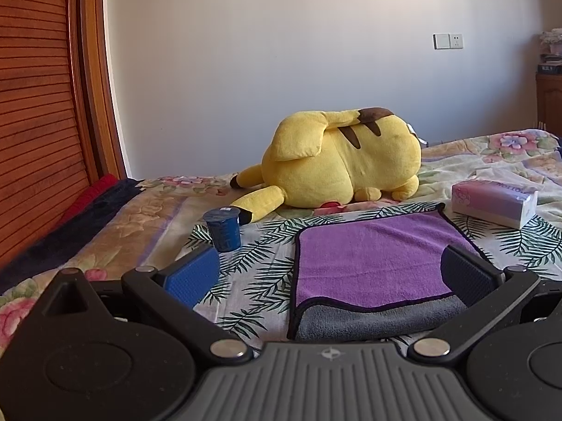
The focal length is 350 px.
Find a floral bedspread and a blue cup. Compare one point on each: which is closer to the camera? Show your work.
Floral bedspread: pixel (561, 171), depth ≈ 80.4 cm
Blue cup: pixel (223, 229), depth ≈ 54.9 cm
Comparison: 54.9 < 80.4
Closer: blue cup
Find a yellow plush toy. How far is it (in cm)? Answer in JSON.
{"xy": [339, 167], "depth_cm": 76.3}
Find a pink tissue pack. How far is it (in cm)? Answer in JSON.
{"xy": [494, 204], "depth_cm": 55.3}
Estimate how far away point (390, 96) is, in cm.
173.8
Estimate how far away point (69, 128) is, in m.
0.699
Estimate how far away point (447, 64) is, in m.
1.699
